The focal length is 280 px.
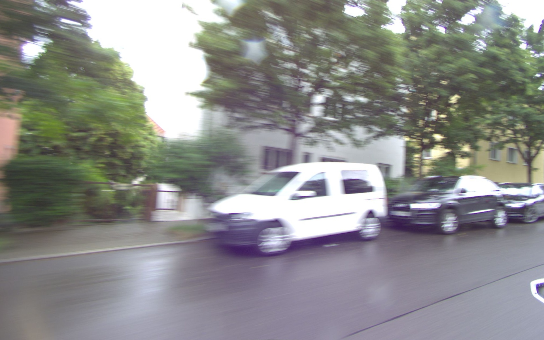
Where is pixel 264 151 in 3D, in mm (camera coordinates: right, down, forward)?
(-518, -1095, 15392)

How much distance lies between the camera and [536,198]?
34.7 ft

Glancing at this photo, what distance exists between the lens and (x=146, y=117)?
26231mm

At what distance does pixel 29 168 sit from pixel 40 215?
1413mm

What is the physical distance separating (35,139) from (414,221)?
25318 mm

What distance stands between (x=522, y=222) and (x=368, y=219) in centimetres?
695

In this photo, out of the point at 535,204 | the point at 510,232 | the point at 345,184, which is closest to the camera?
the point at 345,184

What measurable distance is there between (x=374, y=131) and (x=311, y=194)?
818 centimetres

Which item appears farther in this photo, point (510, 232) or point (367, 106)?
point (367, 106)

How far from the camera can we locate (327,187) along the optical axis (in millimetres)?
6081

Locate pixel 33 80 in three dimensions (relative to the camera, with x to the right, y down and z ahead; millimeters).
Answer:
(-6513, -2385, 7541)

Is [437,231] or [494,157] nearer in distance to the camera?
[437,231]

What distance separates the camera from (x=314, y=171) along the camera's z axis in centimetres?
607

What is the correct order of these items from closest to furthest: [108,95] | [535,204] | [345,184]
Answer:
[345,184]
[108,95]
[535,204]

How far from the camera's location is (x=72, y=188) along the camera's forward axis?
9003 millimetres

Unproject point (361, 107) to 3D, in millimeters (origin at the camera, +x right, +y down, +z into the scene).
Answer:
(3116, -2208, 9951)

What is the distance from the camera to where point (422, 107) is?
11878 millimetres

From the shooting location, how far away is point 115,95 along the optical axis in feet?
31.7

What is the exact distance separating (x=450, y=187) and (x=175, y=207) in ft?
37.3

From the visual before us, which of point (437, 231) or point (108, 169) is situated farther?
point (108, 169)

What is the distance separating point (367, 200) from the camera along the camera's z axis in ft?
21.9

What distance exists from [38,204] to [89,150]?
598 inches

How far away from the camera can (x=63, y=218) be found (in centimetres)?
904
